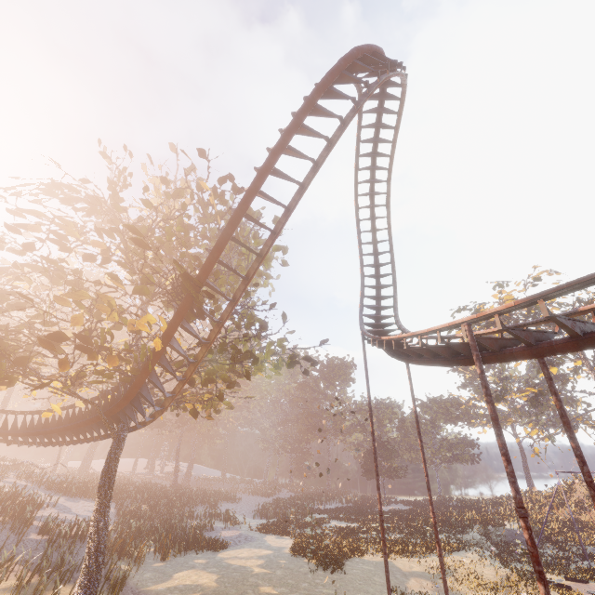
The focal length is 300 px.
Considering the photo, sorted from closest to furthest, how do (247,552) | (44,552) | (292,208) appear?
(292,208), (44,552), (247,552)

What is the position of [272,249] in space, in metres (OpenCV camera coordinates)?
(-1.33, -2.58, 16.05)

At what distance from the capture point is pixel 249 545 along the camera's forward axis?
22.5 m

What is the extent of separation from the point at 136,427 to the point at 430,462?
222 feet

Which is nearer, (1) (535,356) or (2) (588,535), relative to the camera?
(1) (535,356)

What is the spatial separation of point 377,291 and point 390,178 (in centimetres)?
730

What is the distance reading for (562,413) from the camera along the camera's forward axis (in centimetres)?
714

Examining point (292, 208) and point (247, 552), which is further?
point (247, 552)

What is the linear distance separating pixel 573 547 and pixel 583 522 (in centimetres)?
898

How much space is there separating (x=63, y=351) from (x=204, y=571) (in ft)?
50.5

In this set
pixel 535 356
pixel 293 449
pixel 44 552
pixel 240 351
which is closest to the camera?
pixel 535 356

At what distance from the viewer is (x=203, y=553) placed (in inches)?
800

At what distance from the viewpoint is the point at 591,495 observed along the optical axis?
639 centimetres

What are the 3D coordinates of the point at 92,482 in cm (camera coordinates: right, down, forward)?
(-2339, 2116, 3394)

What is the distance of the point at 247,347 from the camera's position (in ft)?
55.8

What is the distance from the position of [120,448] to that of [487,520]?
37615 millimetres

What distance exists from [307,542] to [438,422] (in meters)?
48.7

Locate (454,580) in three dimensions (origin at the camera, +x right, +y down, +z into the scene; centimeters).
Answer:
(912, 1649, 1733)

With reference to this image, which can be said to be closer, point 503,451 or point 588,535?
point 503,451

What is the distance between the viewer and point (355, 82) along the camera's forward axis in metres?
10.6

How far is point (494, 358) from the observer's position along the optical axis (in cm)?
796

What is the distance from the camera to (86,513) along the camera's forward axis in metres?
24.9

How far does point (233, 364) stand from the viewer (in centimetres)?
1416
